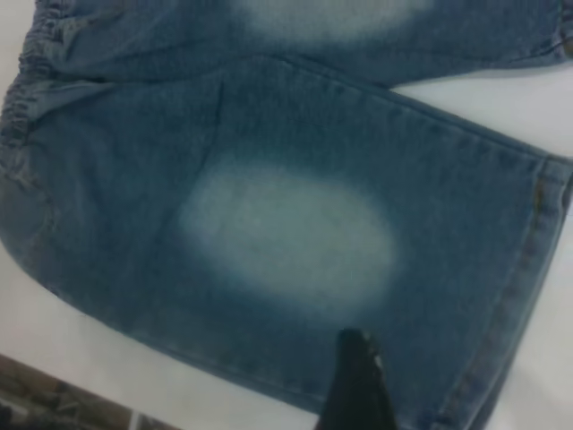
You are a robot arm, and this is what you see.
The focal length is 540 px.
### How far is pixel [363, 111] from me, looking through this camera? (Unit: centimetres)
Around 38.1 centimetres

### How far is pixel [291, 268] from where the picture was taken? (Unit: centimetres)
Around 37.9 centimetres

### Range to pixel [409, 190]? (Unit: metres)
Around 0.356 metres

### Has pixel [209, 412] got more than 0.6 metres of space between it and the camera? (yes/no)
No

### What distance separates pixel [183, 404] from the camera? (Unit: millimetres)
Around 390 millimetres

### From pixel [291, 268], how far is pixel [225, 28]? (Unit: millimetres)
Around 207 millimetres

